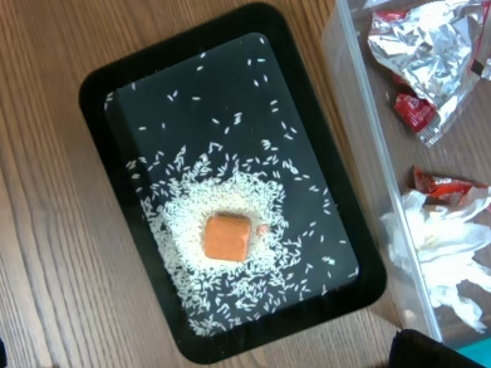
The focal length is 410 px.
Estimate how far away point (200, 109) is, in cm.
37.8
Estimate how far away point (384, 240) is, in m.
0.351
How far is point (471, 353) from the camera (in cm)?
36.2
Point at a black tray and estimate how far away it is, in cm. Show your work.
Location: (255, 18)
Endpoints: (172, 37), (290, 332)
Size in pixels = sqrt((290 - 172)^2 + (332 - 37)^2) = 318 px
Physical size: about 29.0 cm
Distance from the camera = focal length * physical size / size in pixels = 410 * 29.0 / 318 = 37.4 cm
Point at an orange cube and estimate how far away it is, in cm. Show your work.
Location: (227, 230)
Endpoints: (205, 235), (249, 240)
Size in pixels = sqrt((249 - 205)^2 + (240 - 235)^2) = 44 px
Physical size: about 3.8 cm
Distance from the camera = focal length * physical size / size in pixels = 410 * 3.8 / 44 = 35.4 cm
